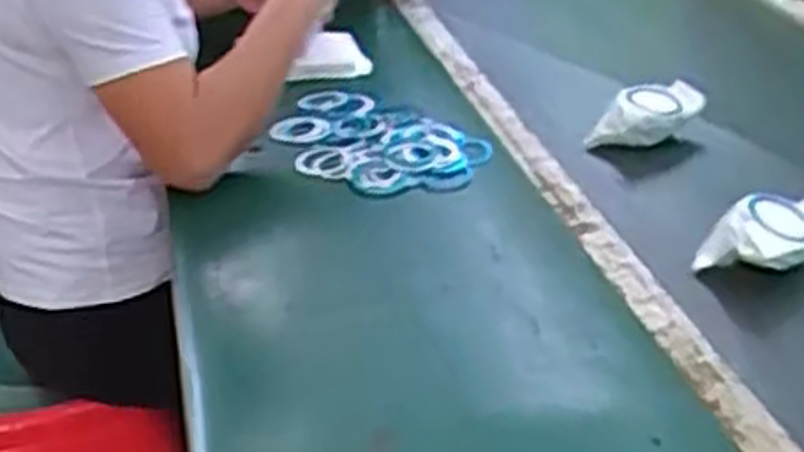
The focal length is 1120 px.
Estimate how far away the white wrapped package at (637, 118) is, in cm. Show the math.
Edges: (583, 143), (704, 95)
Real size ≈ 13.3 cm
Size in the image = √((704 - 583)² + (143 - 95)²) = 130 px
Depth = focal length × real size / size in the image = 1120 × 13.3 / 130 = 114.6 cm
